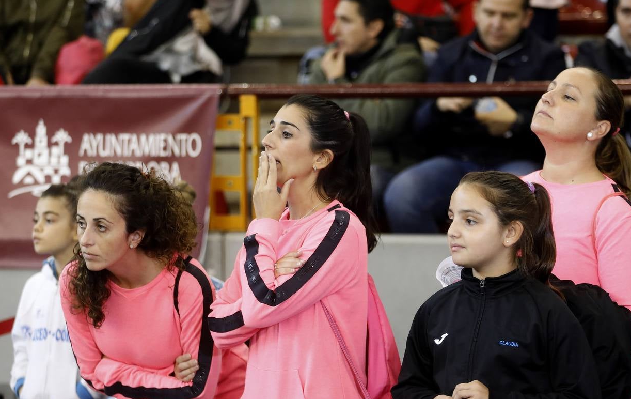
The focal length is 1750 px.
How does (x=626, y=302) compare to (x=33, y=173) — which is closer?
(x=626, y=302)

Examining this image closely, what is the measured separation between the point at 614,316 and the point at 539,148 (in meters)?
4.40

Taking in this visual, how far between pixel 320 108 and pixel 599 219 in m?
1.03

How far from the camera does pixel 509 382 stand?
17.2 ft

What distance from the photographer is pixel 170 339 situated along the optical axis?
6410mm

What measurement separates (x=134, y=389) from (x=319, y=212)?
98 centimetres

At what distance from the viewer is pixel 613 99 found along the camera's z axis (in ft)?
20.4

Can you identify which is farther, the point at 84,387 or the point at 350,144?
the point at 84,387

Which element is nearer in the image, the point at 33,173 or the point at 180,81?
the point at 33,173

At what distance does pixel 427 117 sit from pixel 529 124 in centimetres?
59

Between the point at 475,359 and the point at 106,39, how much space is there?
30.2 ft

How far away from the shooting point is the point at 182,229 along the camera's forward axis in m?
6.67

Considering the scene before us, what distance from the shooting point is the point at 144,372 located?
634cm

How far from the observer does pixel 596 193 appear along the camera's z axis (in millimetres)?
6063

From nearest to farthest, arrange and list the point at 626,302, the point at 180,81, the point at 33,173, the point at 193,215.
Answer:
the point at 626,302
the point at 193,215
the point at 33,173
the point at 180,81

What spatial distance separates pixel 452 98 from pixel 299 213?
3615 mm

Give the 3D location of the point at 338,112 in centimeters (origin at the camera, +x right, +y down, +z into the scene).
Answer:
(8, -31, 612)

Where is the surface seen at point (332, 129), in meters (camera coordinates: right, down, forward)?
(0.06, -0.24, 6.05)

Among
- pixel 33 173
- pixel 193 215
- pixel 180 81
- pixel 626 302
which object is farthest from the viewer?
pixel 180 81

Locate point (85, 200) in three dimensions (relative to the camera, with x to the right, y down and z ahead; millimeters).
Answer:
(-839, 3, 6360)

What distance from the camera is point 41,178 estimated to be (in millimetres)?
9378

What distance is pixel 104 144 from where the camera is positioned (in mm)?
9350

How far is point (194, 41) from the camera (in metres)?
11.9
